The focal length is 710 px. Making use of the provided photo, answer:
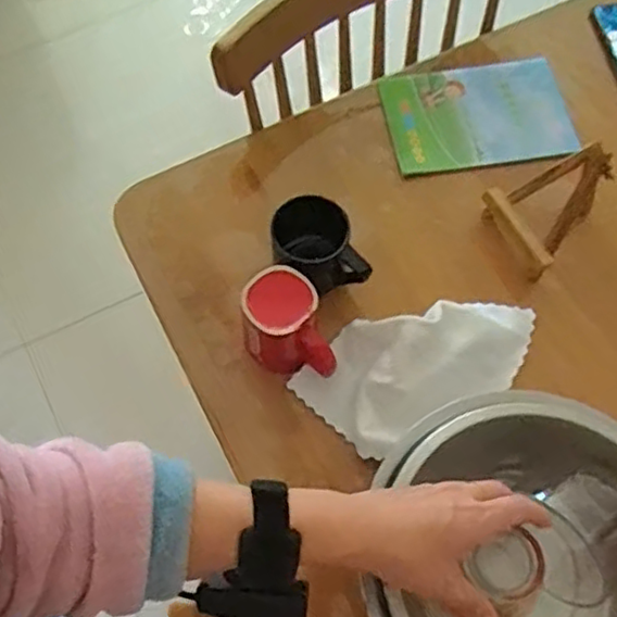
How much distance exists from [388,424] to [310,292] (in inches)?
5.67

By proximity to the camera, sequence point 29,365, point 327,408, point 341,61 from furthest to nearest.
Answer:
point 29,365, point 341,61, point 327,408

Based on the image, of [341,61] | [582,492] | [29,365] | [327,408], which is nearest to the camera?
[582,492]

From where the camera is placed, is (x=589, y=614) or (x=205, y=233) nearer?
(x=589, y=614)

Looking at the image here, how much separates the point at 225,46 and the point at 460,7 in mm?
319

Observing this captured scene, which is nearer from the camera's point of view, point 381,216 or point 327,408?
point 327,408

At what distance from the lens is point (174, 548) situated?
388mm

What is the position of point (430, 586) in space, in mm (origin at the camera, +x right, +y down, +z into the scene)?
(75, 172, 437)

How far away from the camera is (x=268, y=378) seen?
688mm

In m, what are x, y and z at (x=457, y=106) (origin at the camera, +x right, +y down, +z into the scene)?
(0.171, -0.231, 0.817)

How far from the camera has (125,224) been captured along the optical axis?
0.745 metres

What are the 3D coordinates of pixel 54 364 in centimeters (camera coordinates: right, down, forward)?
(-56.7, 12.5, 156.8)

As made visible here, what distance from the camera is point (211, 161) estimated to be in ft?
2.637

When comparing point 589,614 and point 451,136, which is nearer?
point 589,614

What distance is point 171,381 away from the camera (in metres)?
1.605

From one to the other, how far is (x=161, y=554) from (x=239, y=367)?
12.33 inches

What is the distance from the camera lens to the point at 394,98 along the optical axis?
823 millimetres

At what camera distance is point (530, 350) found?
702 millimetres

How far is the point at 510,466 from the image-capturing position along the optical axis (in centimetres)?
63.1

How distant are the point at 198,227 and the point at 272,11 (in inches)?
9.20

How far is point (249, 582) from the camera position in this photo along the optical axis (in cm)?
42.3

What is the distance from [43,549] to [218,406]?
1.109 feet

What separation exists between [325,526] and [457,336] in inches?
11.55
